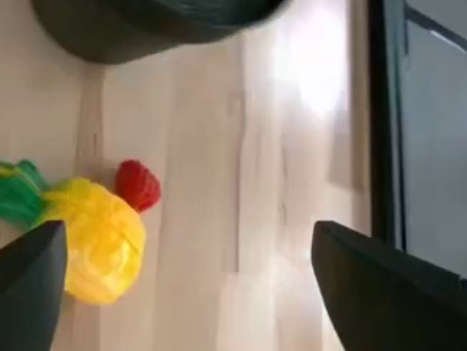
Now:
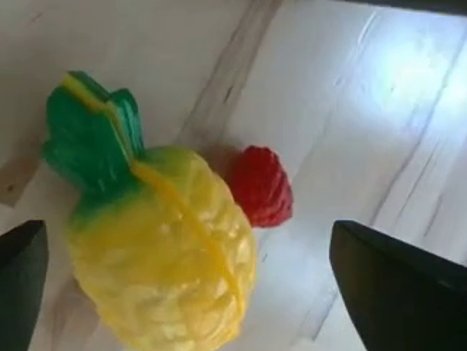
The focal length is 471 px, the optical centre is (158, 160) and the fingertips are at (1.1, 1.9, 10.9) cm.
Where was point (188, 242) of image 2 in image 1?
[83, 220]
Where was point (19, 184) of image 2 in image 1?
out of view
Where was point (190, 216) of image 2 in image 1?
[80, 207]
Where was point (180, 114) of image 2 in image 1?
[69, 160]
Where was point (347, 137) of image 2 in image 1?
[189, 132]
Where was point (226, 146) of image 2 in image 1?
[107, 168]
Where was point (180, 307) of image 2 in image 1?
[93, 256]
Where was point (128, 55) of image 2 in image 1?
[22, 141]
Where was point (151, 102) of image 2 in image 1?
[47, 160]
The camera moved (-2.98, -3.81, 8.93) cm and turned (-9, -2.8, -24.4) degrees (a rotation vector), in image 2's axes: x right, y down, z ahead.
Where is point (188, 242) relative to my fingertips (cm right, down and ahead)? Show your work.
Same point in image 1: (83, 220)
Lens distortion: small
Without the rotation = (83, 220) rotated by (9, 2.8, 24.4) degrees = (104, 117)
Shift in y = 117 − 242 = -125 px
Pixels from centre = 117 − 160 = -43 px
Depth = (focal length × move down − pixels from centre × move ahead) ÷ shift = (471 × (-3.81) − (-43) × 8.93) ÷ (-125) = (-1794.51 − (-383.99)) ÷ (-125) = -1410.52 ÷ (-125) = 11.3 cm
Right of the camera = (x − centre x) × depth ÷ focal length = (188 − 158) × 11.3 ÷ 471 = 0.7 cm
Down from the camera = (y − centre y) × depth ÷ focal length = (242 − 160) × 11.3 ÷ 471 = 2.0 cm
From the fingertips = (right, down, depth) − fingertips = (0.7, 2.0, 11.3) − (1.1, 1.9, 10.9) = (-0.4, 0.1, 0.4) cm
Would the fingertips close on that exact spot? yes
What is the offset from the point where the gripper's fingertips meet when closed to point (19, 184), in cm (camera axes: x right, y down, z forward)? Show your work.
Same point in image 1: out of view, so can't triangulate
Depth by eye ≈ 13.4 cm
Right of the camera = (x − centre x) × depth ÷ focal length = (19 − 158) × 13.4 ÷ 471 = -4.0 cm
Down from the camera = (y − centre y) × depth ÷ focal length = (184 − 160) × 13.4 ÷ 471 = 0.7 cm
From the fingertips = (right, down, depth) − fingertips = (-4.0, 0.7, 13.4) − (1.1, 1.9, 10.9) = (-5.1, -1.2, 2.5) cm
Would the fingertips close on that exact spot? no
